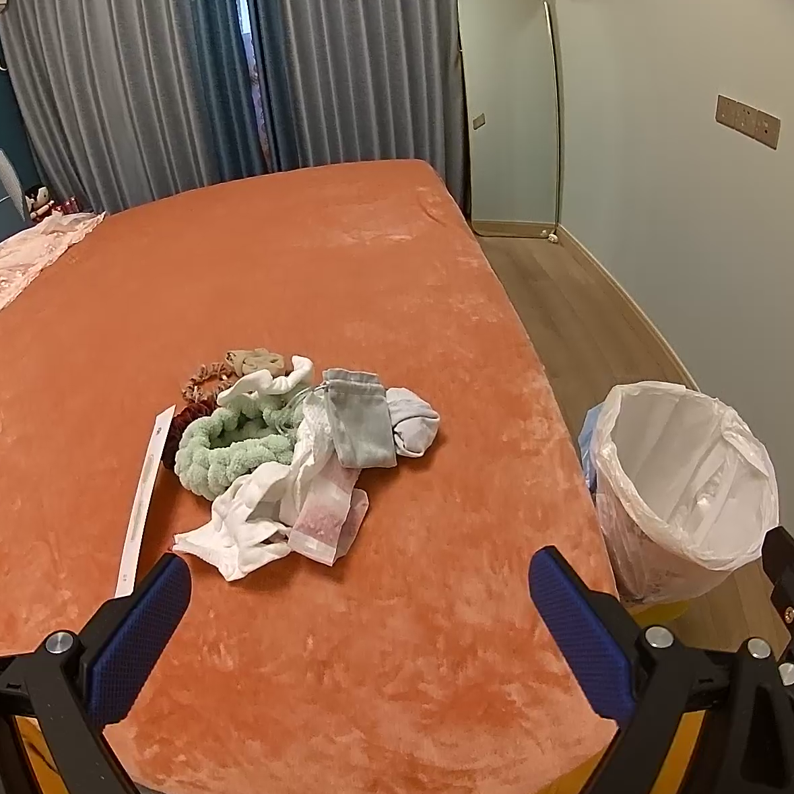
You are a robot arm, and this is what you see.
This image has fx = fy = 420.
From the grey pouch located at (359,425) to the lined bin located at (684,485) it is forty-seven centimetres.
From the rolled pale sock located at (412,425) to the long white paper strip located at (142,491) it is twenty-nine centimetres.
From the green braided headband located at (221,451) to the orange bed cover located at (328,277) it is forty-five centimetres.
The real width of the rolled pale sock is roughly five centimetres.
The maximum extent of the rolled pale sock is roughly seven centimetres.
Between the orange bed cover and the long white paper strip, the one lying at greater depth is the orange bed cover.
